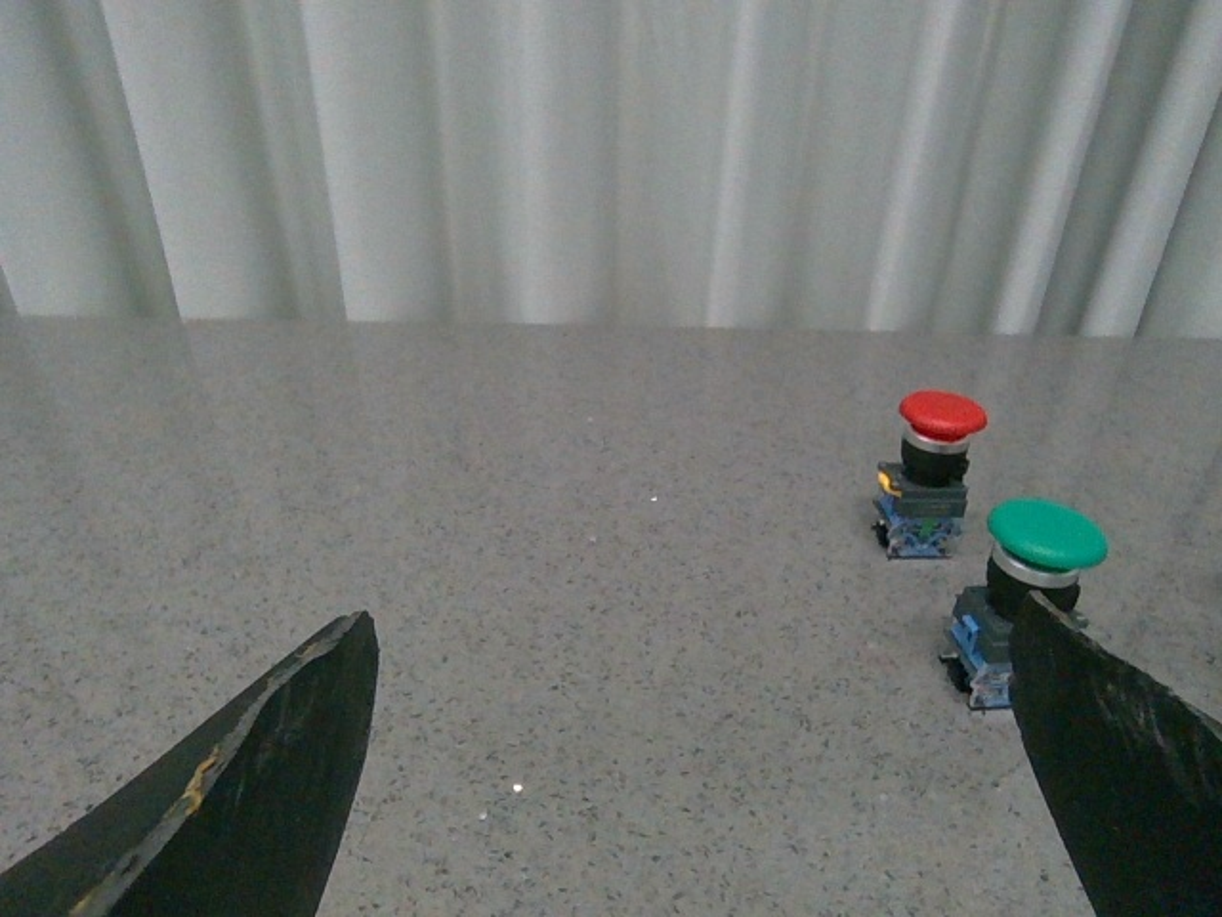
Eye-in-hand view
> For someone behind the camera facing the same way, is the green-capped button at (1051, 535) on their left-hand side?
No.
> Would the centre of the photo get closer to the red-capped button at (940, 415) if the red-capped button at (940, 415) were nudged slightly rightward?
No.
